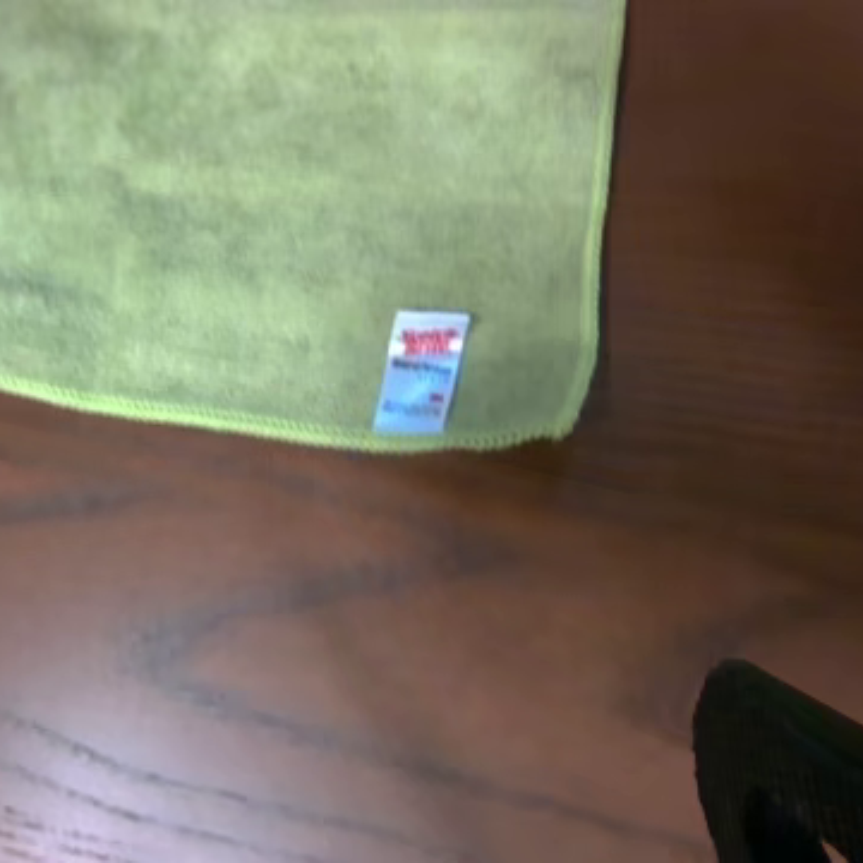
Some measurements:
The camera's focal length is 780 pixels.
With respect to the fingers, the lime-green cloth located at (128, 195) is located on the left.
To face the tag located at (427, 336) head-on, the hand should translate 0.031 m right and 0.002 m up.
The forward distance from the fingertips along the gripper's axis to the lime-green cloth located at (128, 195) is 0.184 m.
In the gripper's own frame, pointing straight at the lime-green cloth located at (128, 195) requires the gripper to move up.
